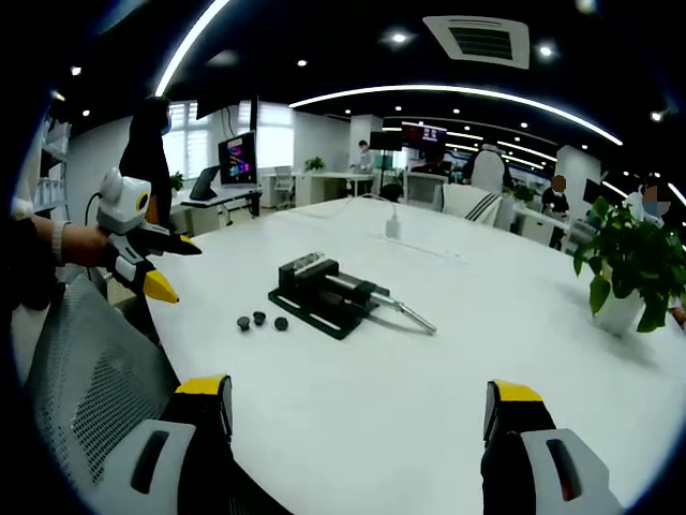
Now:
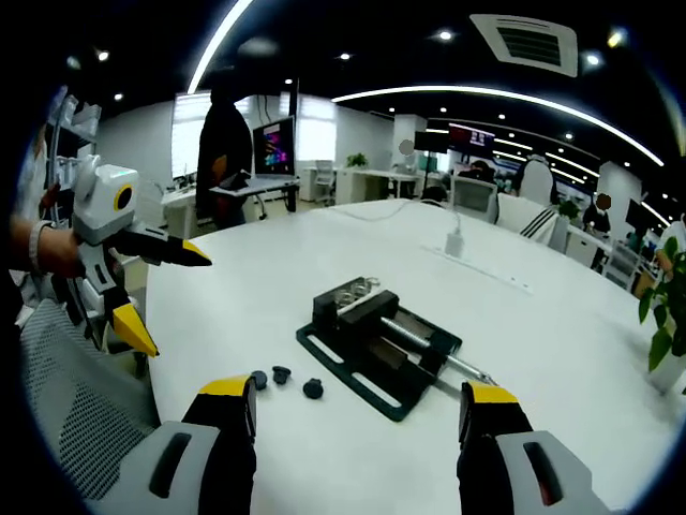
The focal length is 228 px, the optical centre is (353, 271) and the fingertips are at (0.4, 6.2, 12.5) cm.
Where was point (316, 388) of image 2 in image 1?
[283, 322]
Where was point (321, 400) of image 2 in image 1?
[287, 331]
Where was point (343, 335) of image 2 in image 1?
[300, 290]
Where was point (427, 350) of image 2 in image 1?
[355, 291]
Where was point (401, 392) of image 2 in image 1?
[342, 321]
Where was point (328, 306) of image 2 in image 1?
[289, 271]
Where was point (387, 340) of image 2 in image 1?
[330, 289]
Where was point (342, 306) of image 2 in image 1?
[298, 269]
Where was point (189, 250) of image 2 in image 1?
[185, 242]
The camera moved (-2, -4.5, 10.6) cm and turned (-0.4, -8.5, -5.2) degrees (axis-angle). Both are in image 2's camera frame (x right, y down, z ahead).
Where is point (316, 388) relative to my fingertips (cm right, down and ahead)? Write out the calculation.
Match in image 1: (283, 322)
Lens distortion: too large to triangulate
Estimated depth ≈ 17.5 cm
Right of the camera ≈ -3.2 cm
Down from the camera ≈ 9.9 cm
Offset = (right, down, depth) - fingertips = (-3.2, 9.9, 17.5) - (0.4, 6.2, 12.5) = (-3.6, 3.7, 5.0) cm
Is that point where the fingertips would close? no
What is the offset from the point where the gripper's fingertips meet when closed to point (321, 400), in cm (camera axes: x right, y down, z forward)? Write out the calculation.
Match in image 1: (287, 331)
Lens distortion: too large to triangulate
Estimated depth ≈ 17.3 cm
Right of the camera ≈ -2.8 cm
Down from the camera ≈ 11.1 cm
Offset = (right, down, depth) - fingertips = (-2.8, 11.1, 17.3) - (0.4, 6.2, 12.5) = (-3.2, 4.9, 4.8) cm
Is that point where the fingertips would close? no
